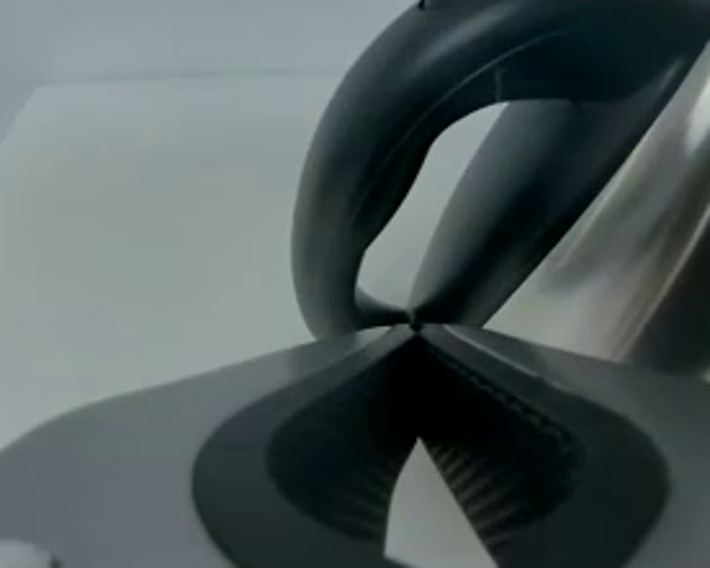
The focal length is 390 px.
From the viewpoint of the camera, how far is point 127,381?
20.3 centimetres

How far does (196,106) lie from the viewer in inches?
14.09

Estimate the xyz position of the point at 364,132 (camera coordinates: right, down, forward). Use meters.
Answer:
(0.001, -0.035, 0.087)

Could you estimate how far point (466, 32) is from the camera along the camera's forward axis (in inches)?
2.59

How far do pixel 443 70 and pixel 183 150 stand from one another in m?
0.301

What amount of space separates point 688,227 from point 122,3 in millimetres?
481

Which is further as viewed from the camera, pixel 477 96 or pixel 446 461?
pixel 446 461

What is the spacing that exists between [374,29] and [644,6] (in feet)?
1.395

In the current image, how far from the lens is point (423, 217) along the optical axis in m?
0.305

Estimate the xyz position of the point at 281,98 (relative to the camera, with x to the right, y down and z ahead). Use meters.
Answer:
(-0.086, -0.194, 0.388)

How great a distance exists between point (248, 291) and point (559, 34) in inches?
8.69

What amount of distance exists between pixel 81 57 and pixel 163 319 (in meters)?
0.328

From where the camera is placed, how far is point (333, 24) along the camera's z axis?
1.256 feet

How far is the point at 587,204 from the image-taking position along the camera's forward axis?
0.108 m

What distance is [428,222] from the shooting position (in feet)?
0.988

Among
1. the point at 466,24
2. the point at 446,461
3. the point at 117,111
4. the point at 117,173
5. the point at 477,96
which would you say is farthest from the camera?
the point at 117,111

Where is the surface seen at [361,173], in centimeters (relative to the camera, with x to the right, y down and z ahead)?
(0.1, -2.7, 9.4)

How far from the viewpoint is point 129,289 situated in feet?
0.765

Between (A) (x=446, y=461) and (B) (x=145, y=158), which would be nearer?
(A) (x=446, y=461)

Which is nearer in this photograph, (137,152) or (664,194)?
(664,194)

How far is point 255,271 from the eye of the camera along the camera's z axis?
10.04 inches

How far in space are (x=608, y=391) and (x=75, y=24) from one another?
1.628ft

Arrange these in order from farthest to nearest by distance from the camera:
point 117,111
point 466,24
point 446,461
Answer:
point 117,111, point 446,461, point 466,24
